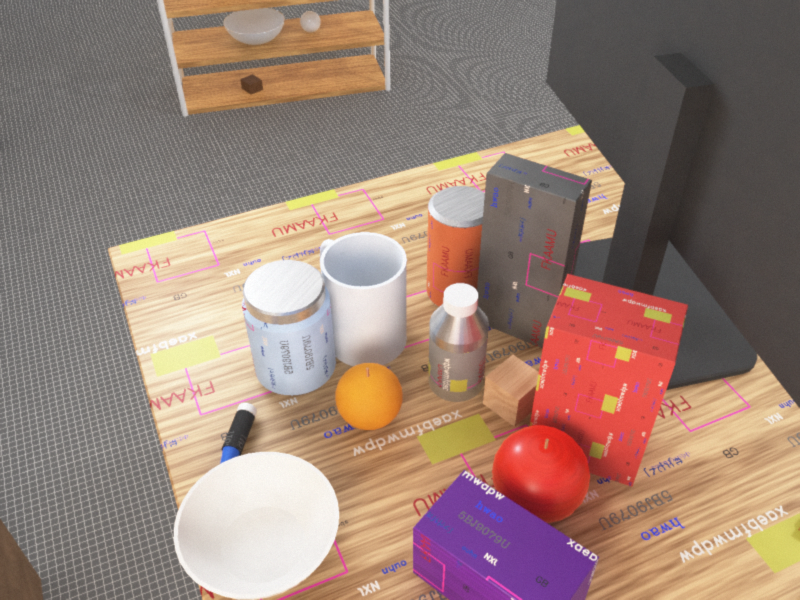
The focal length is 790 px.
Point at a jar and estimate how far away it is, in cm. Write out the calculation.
Position in the image: (289, 327)
Edges: (277, 261), (304, 393)
Size in the image = √((304 - 277)² + (393 - 261)²) = 135 px
Real size ≈ 12.8 cm
Distance from the camera = focal length · real size / size in the image = 790 · 12.8 / 135 = 74.9 cm
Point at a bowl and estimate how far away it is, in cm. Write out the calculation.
Position in the image: (256, 525)
Edges: (198, 583), (314, 467)
Size in the image = √((314 - 198)² + (583 - 467)²) = 164 px
Real size ≈ 12.5 cm
Distance from the camera = focal length · real size / size in the image = 790 · 12.5 / 164 = 60.2 cm
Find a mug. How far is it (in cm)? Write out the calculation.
Position in the image: (368, 309)
Edges: (330, 300), (406, 297)
Size in the image = √((406 - 330)² + (300 - 297)²) = 76 px
Real size ≈ 7.2 cm
Distance from the camera = focal length · real size / size in the image = 790 · 7.2 / 76 = 74.8 cm
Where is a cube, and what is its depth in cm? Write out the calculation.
Position in the image: (511, 390)
Edges: (495, 412), (529, 366)
Size in the image = √((529 - 495)² + (412 - 366)²) = 57 px
Real size ≈ 5.3 cm
Distance from the camera = focal length · real size / size in the image = 790 · 5.3 / 57 = 73.5 cm
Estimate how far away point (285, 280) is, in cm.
71.7
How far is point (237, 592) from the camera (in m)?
0.60
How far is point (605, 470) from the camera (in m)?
0.69
